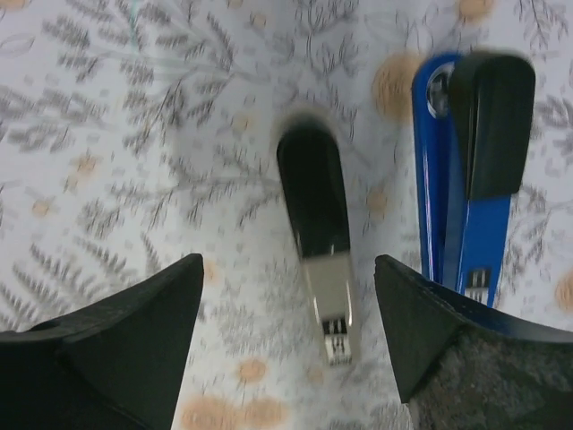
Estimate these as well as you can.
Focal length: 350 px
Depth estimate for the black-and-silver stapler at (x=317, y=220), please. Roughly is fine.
It's roughly 6 inches from the lens.

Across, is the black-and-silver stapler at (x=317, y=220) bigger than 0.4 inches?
Yes.

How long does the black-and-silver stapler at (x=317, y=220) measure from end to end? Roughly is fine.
Looks like 6 inches.

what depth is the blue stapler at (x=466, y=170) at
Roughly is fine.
It's 6 inches away.

